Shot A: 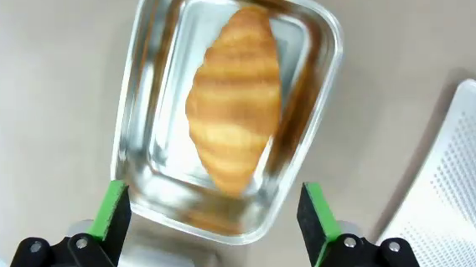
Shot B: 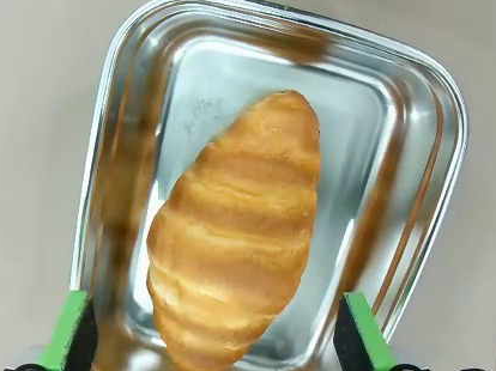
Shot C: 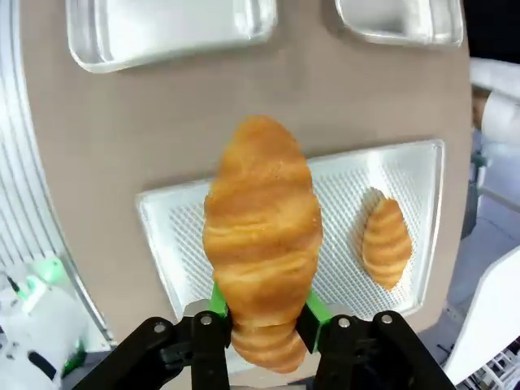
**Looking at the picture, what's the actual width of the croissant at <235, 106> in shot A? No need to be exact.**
7 cm

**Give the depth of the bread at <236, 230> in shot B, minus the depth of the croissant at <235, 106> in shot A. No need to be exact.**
-3 cm

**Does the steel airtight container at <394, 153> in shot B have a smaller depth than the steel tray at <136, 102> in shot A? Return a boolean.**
true

